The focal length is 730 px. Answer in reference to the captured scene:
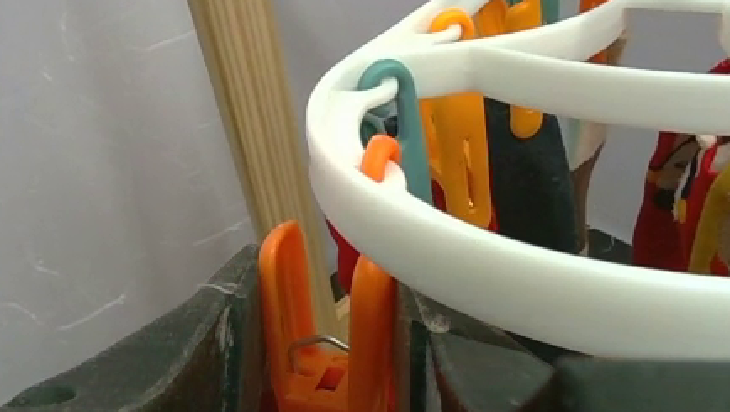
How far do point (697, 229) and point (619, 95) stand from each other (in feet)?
0.485

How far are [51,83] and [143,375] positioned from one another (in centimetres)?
44.4

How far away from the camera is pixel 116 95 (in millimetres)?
513

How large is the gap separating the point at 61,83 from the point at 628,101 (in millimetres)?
414

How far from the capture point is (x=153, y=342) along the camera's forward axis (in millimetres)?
93

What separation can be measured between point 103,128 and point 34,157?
0.052m

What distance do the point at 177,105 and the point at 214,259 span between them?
16.2 centimetres

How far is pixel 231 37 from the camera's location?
1.363ft

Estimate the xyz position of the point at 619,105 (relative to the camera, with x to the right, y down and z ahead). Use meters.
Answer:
(0.057, -0.023, 0.163)

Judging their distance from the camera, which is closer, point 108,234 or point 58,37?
point 58,37

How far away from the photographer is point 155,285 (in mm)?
616

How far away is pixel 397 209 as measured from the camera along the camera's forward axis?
4.72 inches

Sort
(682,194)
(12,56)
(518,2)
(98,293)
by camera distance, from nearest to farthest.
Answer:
(518,2), (682,194), (12,56), (98,293)

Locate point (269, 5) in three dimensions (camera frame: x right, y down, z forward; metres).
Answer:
(-0.056, -0.119, 0.427)

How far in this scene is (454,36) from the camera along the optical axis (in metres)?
0.218

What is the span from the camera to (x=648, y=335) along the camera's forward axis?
0.329ft

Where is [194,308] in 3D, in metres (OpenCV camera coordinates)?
(-0.025, 0.015, 0.107)

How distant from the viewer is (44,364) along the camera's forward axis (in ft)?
1.848

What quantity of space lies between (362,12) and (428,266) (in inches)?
23.61

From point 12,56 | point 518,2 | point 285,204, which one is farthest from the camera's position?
point 285,204

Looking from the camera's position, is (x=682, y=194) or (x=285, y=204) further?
(x=285, y=204)

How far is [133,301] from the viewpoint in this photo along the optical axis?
60.5 cm

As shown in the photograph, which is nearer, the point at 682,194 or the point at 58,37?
the point at 682,194
